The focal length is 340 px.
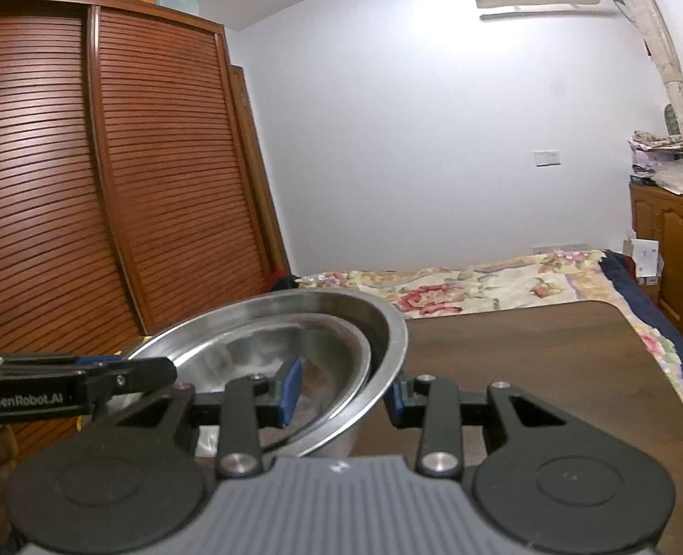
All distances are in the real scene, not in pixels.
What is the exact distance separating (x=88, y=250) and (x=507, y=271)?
1.455 metres

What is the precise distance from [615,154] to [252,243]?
2152 millimetres

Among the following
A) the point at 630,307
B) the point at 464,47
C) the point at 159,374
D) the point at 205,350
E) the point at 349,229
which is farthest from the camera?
the point at 349,229

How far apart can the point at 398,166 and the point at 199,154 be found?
129.6cm

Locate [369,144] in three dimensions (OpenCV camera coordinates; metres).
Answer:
(0.179, -0.852, 2.084)

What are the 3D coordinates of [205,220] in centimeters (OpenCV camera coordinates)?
(-49.7, -21.0, 117.4)

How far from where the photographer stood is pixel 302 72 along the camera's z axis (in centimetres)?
207.1

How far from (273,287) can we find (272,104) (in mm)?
1535

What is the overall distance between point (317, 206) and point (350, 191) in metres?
0.271

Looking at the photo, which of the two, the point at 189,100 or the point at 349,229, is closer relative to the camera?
the point at 189,100

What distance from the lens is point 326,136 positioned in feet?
7.105

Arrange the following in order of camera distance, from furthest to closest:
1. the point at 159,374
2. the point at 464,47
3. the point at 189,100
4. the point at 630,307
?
1. the point at 464,47
2. the point at 189,100
3. the point at 630,307
4. the point at 159,374

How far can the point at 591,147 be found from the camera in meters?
1.555

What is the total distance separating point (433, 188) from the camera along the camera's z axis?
202.6cm

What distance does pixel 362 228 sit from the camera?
2.279 m

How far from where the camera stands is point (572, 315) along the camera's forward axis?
0.368 m

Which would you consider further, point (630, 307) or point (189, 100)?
point (189, 100)

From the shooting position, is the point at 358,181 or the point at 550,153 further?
the point at 358,181

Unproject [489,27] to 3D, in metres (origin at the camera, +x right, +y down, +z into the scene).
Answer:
(0.910, -1.547, 1.543)

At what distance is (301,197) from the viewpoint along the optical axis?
7.782ft

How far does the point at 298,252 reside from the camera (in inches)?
99.04

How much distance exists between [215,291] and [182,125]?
63.5cm

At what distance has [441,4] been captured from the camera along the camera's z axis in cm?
159.0
